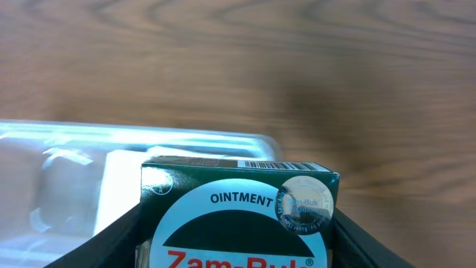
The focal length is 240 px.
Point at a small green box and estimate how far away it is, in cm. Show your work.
Position in the image: (236, 213)
Opposite edges: (141, 212), (332, 212)
Apparent span = 332 − 141 = 191 px
Physical span ≈ 5.8 cm
Distance from the camera = focal length × physical span ÷ apparent span = 240 × 5.8 ÷ 191 = 7.3 cm
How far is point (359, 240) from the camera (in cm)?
6.6
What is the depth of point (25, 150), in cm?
33.2
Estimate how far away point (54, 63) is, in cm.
36.2
